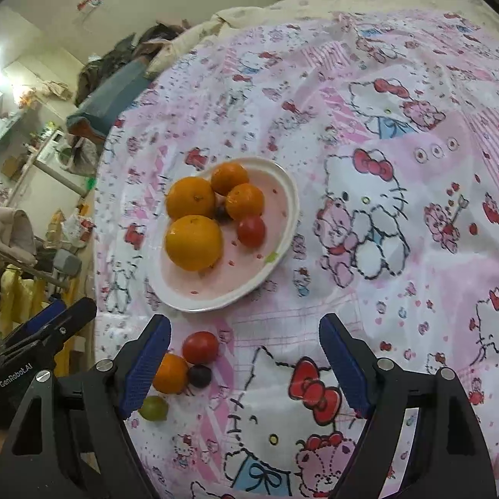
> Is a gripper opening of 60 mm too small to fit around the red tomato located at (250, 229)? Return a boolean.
False
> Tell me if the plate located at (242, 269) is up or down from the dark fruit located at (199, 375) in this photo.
Up.
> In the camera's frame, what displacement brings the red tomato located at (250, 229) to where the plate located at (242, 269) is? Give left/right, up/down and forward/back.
8 mm to the left / 39 mm down / 10 mm forward.
